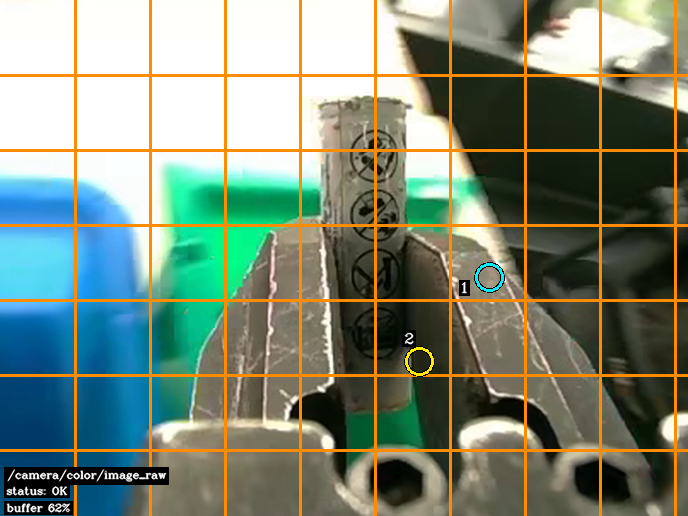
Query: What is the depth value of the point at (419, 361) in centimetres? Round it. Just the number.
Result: 9
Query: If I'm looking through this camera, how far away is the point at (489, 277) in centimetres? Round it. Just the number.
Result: 8
